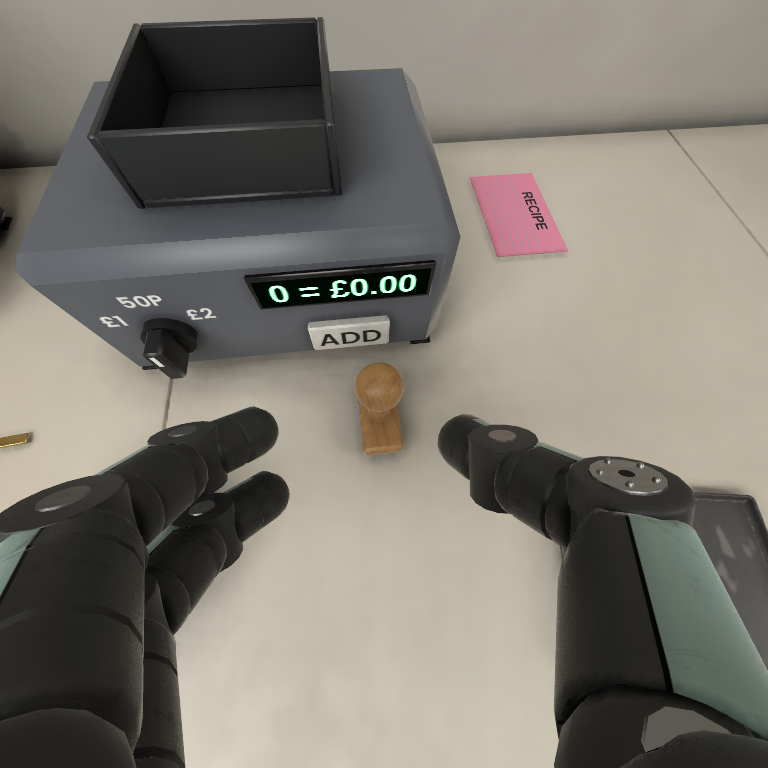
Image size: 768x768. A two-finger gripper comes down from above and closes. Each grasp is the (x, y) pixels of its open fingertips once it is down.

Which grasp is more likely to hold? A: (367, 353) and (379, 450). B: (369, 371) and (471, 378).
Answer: A

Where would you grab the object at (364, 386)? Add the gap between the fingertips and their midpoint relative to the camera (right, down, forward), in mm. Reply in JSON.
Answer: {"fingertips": [[341, 398], [416, 398]], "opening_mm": 51, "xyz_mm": [-3, 10, 234]}

